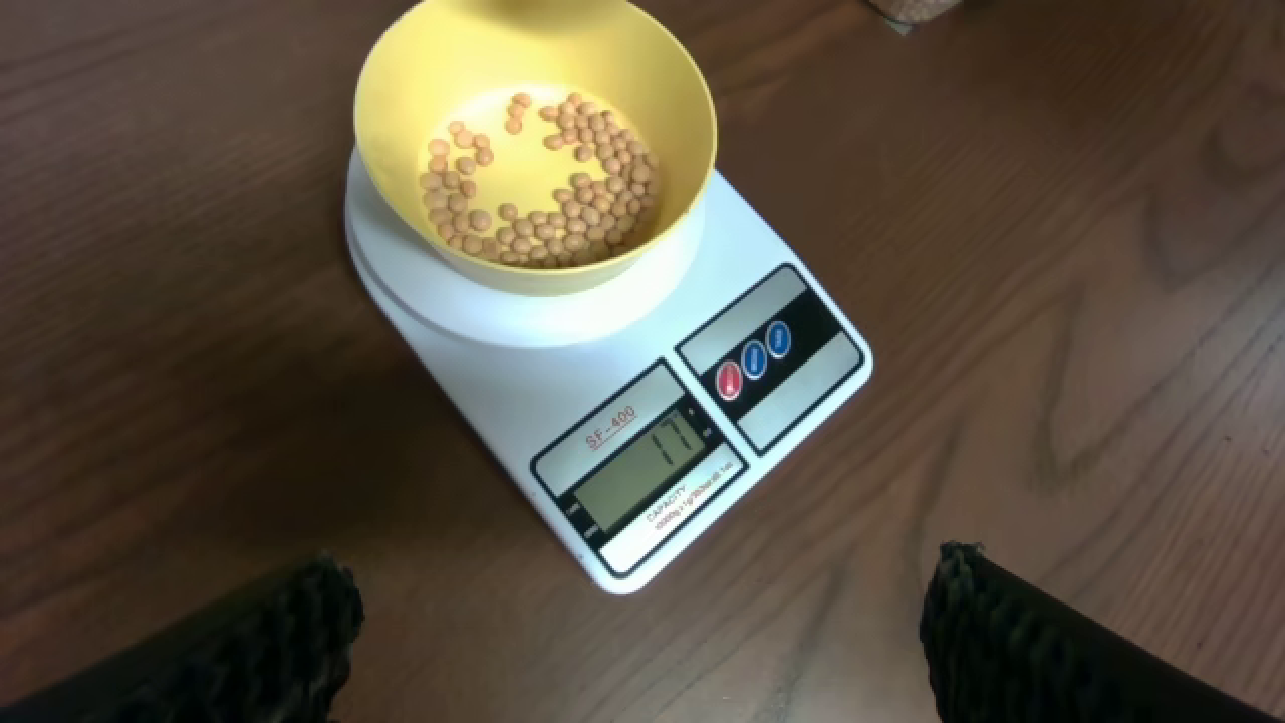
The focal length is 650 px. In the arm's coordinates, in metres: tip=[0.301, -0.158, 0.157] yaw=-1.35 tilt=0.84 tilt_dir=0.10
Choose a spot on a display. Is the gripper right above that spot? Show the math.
Display: pixel (647, 466)
Going straight down, the gripper lands at: (583, 608)
Gap right in the picture ≈ 0.021 m
Gap up in the picture ≈ 0.051 m
Picture right, in the arm's axes = (cos(yaw), sin(yaw)) = (cos(-1.35), sin(-1.35)) = (0.219, -0.976)
Picture up, in the arm's axes = (-sin(yaw), cos(yaw)) = (0.976, 0.219)
Move = gap right · picture right + gap up · picture up = 0.021 · (0.219, -0.976) + 0.051 · (0.976, 0.219) = (0.054, -0.009) m
New position = tip + move = (0.301, -0.158) + (0.054, -0.009) = (0.355, -0.167) m
Length of the move = √(0.054² + (-0.009)²) = 0.055 m
Lined up (within 0.02 m)? 0.055 ≥ 0.02, so no
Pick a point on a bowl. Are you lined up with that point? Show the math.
Bowl: pixel (673, 109)
Going straight down, the gripper lands at: (583, 608)
Gap right in the picture ≈ 0.022 m
Gap up in the picture ≈ 0.175 m
Picture right, in the arm's axes = (cos(yaw), sin(yaw)) = (cos(-1.35), sin(-1.35)) = (0.219, -0.976)
Picture up, in the arm's axes = (-sin(yaw), cos(yaw)) = (0.976, 0.219)
Move = gap right · picture right + gap up · picture up = 0.022 · (0.219, -0.976) + 0.175 · (0.976, 0.219) = (0.176, 0.017) m
New position = tip + move = (0.301, -0.158) + (0.176, 0.017) = (0.477, -0.141) m
Length of the move = √(0.176² + 0.017²) = 0.177 m
Lined up (within 0.02 m)? 0.177 ≥ 0.02, so no
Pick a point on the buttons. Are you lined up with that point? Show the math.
Buttons: pixel (761, 356)
Going straight down, the gripper lands at: (583, 608)
Gap right in the picture ≈ 0.068 m
Gap up in the picture ≈ 0.098 m
Picture right, in the arm's axes = (cos(yaw), sin(yaw)) = (cos(-1.35), sin(-1.35)) = (0.219, -0.976)
Picture up, in the arm's axes = (-sin(yaw), cos(yaw)) = (0.976, 0.219)
Move = gap right · picture right + gap up · picture up = 0.068 · (0.219, -0.976) + 0.098 · (0.976, 0.219) = (0.111, -0.045) m
New position = tip + move = (0.301, -0.158) + (0.111, -0.045) = (0.412, -0.203) m
Length of the move = √(0.111² + (-0.045)²) = 0.120 m
Lined up (within 0.02 m)? 0.120 ≥ 0.02, so no
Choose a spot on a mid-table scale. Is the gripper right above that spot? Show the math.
Mid-table scale: pixel (504, 382)
Going straight down, the gripper lands at: (583, 608)
Gap right in the picture ≈ -0.034 m
Gap up in the picture ≈ 0.079 m
Picture right, in the arm's axes = (cos(yaw), sin(yaw)) = (cos(-1.35), sin(-1.35)) = (0.219, -0.976)
Picture up, in the arm's axes = (-sin(yaw), cos(yaw)) = (0.976, 0.219)
Move = gap right · picture right + gap up · picture up = -0.034 · (0.219, -0.976) + 0.079 · (0.976, 0.219) = (0.070, 0.050) m
New position = tip + move = (0.301, -0.158) + (0.070, 0.050) = (0.371, -0.108) m
Length of the move = √(0.070² + 0.050²) = 0.086 m
Lined up (within 0.02 m)? 0.086 ≥ 0.02, so no
